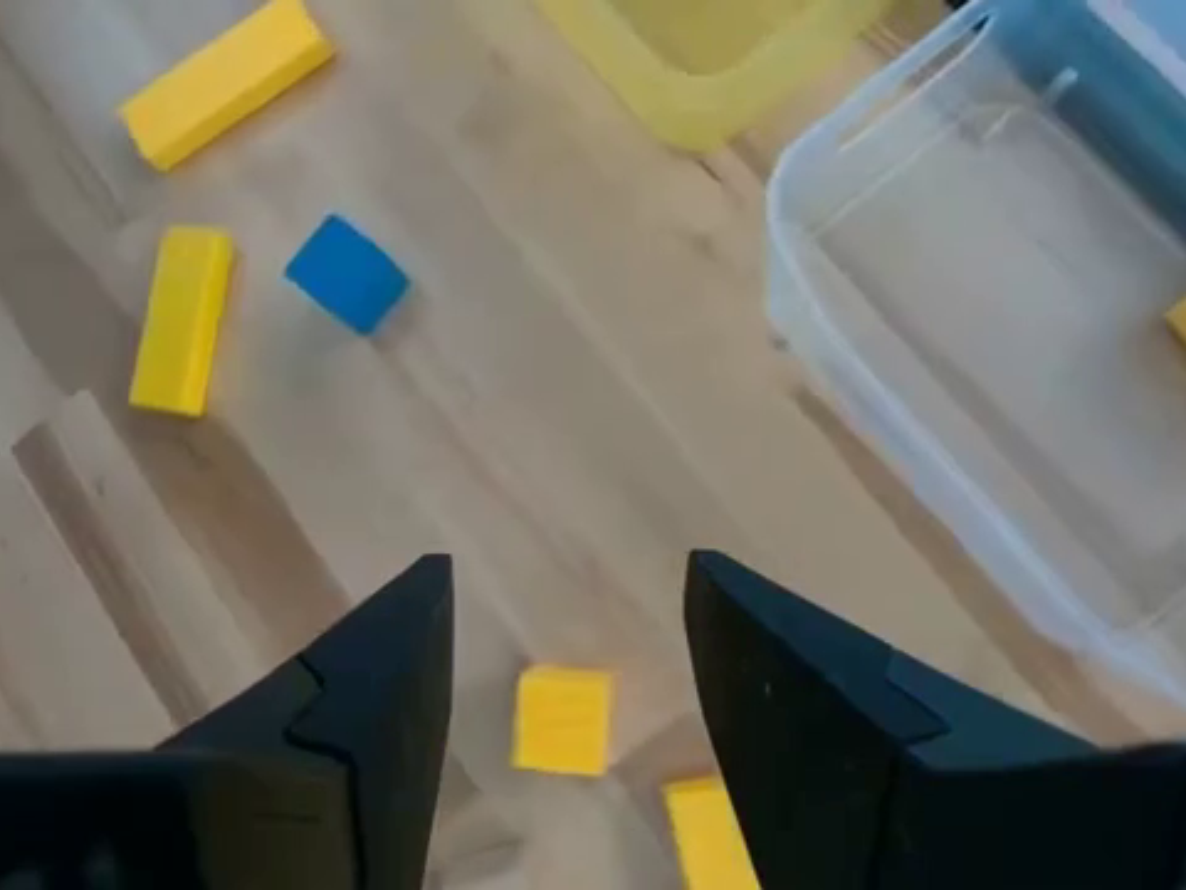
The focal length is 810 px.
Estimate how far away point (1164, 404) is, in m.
0.276
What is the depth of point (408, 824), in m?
0.078
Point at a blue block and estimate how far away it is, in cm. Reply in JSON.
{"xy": [344, 270], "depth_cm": 30.0}
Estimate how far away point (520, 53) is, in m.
0.331
